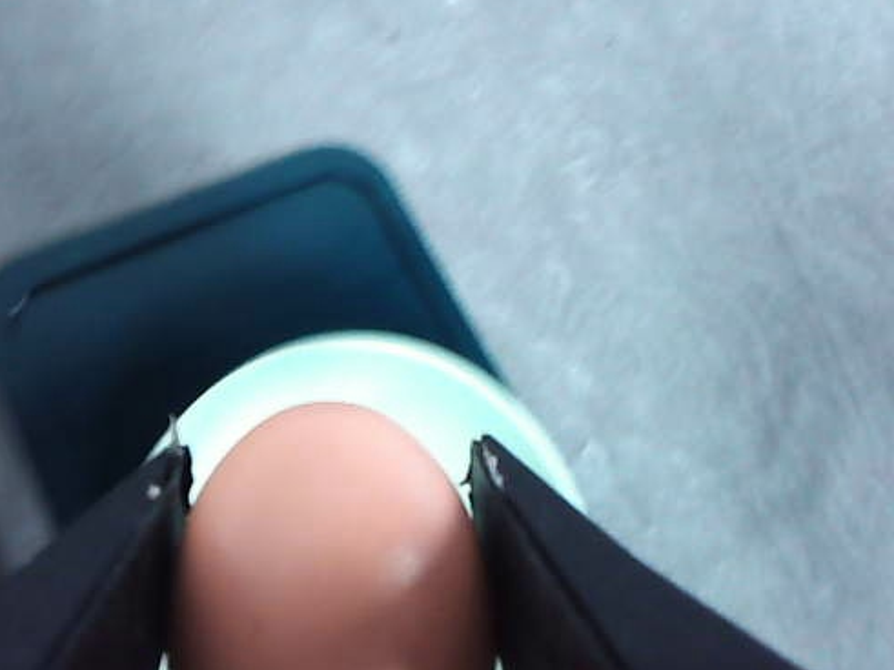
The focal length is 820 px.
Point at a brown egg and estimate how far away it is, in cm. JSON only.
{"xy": [332, 587], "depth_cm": 9.8}
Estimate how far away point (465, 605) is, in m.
0.10
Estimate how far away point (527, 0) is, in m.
0.40
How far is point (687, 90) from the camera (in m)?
0.40
